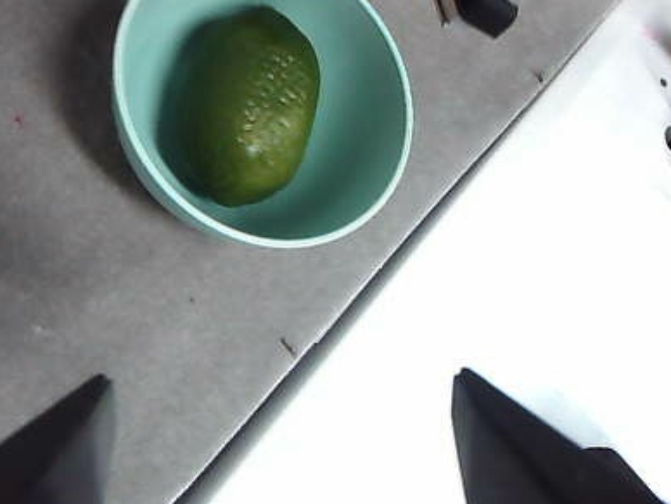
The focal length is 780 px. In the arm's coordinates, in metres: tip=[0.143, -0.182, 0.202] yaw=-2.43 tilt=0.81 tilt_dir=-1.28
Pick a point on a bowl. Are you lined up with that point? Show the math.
Bowl: pixel (355, 156)
Going straight down, the gripper lands at: (89, 457)
Error right in the picture ≈ 0.093 m
Error up in the picture ≈ 0.118 m
Picture right, in the arm's axes = (cos(yaw), sin(yaw)) = (cos(-2.43), sin(-2.43)) = (-0.757, -0.653)
Picture up, in the arm's axes = (-sin(yaw), cos(yaw)) = (0.653, -0.757)
Move = error right × picture right + error up × picture up = 0.093 × (-0.757, -0.653) + 0.118 × (0.653, -0.757) = (0.007, -0.150) m
Goal = tip + move = (0.143, -0.182) + (0.007, -0.150) = (0.150, -0.332) m
Length of the move = √(0.007² + (-0.150)²) = 0.150 m
Lined up (within 0.02 m)? 0.150 ≥ 0.02, so no
